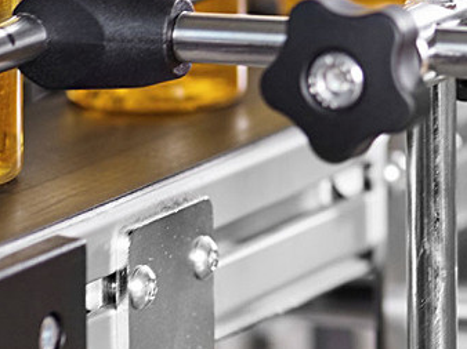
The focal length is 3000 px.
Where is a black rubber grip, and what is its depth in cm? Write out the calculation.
Pixel: (105, 33)
Edge pixels: (15, 13), (172, 33)
Apparent size = sqrt((172 - 15)**2 + (33 - 13)**2) = 158 px
Real size ~ 3.9 cm
Distance from the camera = focal length * real size / apparent size = 3000 * 3.9 / 158 = 74.1 cm
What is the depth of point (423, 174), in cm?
74.4
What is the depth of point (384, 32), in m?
0.67
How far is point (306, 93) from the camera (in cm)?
67.5
